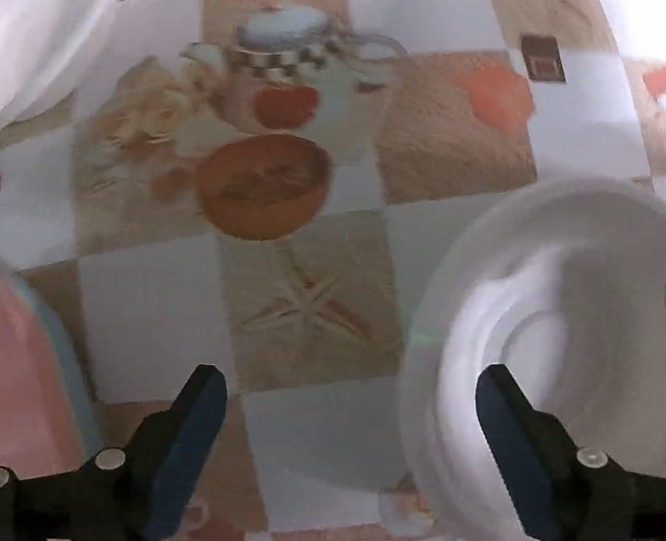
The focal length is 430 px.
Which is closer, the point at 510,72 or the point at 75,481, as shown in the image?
the point at 75,481

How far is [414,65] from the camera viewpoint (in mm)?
155

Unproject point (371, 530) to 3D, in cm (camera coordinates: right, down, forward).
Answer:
(1.4, 10.5, 15.2)

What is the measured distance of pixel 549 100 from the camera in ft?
0.504

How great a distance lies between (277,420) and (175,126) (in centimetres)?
12.0

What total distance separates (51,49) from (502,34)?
0.212 m

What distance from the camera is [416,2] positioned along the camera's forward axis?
156 mm

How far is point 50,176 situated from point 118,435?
11.4 cm

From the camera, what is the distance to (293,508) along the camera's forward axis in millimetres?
153

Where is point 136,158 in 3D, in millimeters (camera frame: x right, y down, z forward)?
(-79, -44, 156)

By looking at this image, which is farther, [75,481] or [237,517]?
[237,517]

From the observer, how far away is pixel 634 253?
0.429ft

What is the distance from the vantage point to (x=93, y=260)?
15.6 centimetres

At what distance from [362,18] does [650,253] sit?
5.73 inches

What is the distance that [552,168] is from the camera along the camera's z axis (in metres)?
0.153

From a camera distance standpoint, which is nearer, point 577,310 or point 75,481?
point 75,481

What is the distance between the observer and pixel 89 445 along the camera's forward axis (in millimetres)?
127

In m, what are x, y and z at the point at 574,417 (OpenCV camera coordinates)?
(0.098, 0.061, 0.150)

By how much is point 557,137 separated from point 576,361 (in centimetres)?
9.2

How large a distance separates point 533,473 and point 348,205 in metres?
0.110

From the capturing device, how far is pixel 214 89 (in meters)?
0.156
